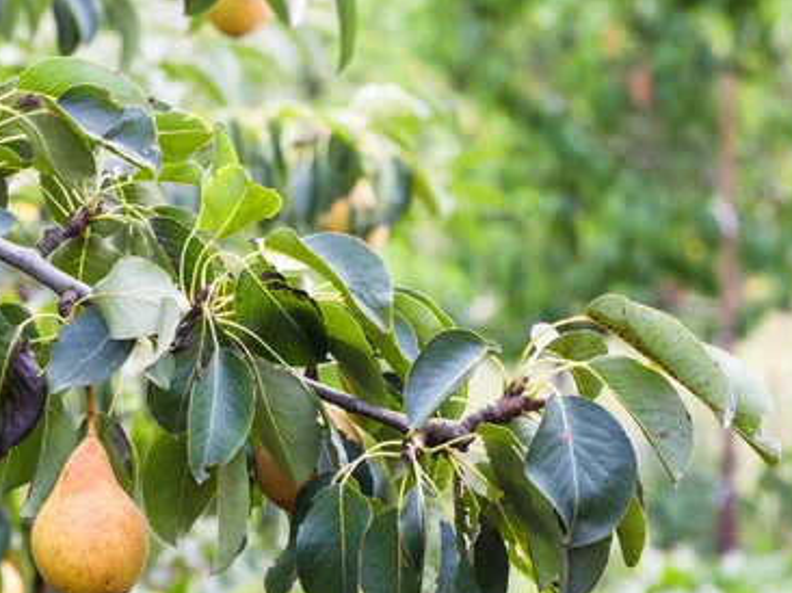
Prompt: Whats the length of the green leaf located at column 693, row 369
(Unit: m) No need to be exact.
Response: 0.1 m

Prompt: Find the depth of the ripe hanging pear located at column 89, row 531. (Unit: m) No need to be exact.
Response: 1.4 m

